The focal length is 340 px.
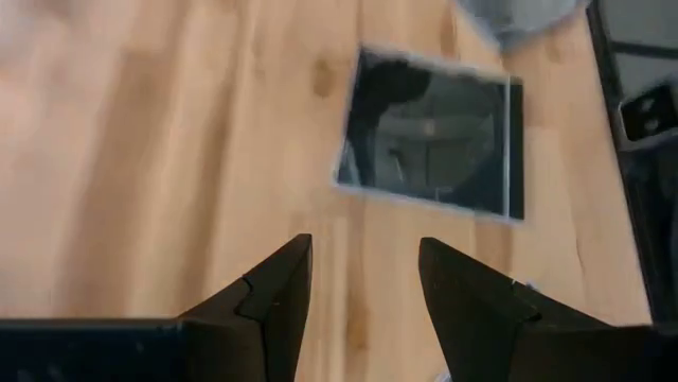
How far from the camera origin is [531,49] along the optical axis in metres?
0.322

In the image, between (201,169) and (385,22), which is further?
(385,22)

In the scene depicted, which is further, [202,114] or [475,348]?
[202,114]

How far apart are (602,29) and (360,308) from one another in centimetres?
36.9

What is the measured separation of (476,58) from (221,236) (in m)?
0.263

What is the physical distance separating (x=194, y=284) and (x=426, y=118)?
8.33 inches

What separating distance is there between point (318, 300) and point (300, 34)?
0.213 meters

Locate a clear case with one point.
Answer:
(429,133)

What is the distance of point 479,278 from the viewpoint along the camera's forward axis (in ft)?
0.250

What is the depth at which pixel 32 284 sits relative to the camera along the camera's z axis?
0.203 meters

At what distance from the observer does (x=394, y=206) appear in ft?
0.830

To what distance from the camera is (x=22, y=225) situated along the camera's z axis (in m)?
0.211

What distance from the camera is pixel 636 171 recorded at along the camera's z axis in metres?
0.295

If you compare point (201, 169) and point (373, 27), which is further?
point (373, 27)

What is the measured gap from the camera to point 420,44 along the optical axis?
0.303m

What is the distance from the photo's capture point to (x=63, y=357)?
34mm

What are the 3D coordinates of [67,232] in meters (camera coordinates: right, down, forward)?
(-0.173, 0.025, 0.214)

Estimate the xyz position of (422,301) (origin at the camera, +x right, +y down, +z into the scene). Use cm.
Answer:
(5.5, 7.4, 23.5)
